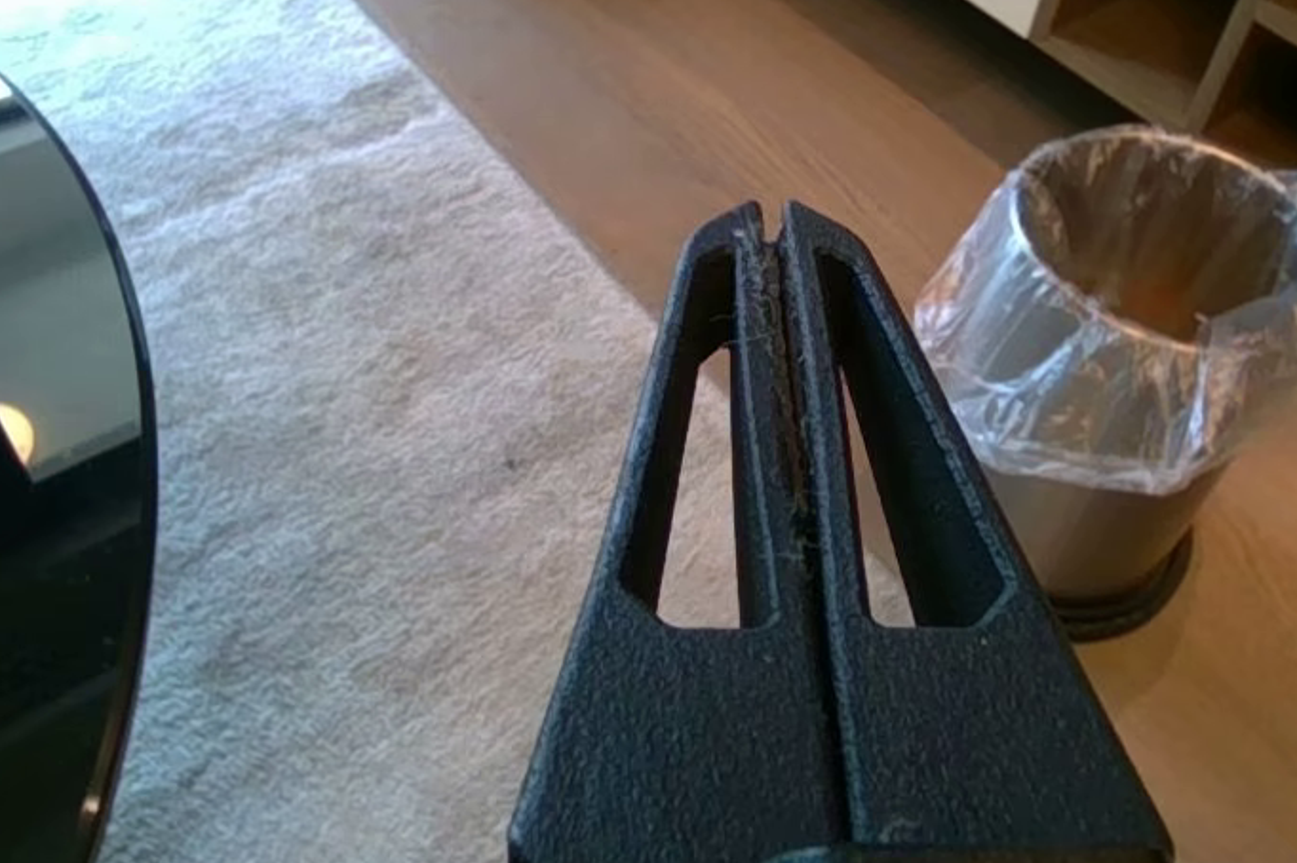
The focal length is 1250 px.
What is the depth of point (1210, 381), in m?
0.661
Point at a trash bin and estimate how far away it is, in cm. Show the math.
Position in the image: (1090, 339)
Edge pixels: (968, 230), (1247, 438)
Apparent size = √((1247 - 968)² + (438 - 230)²) = 348 px
Actual size ≈ 20.0 cm
Depth = focal length · actual size / apparent size = 1250 · 20.0 / 348 = 71.8 cm
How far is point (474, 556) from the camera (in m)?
0.918
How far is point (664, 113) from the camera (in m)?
1.277
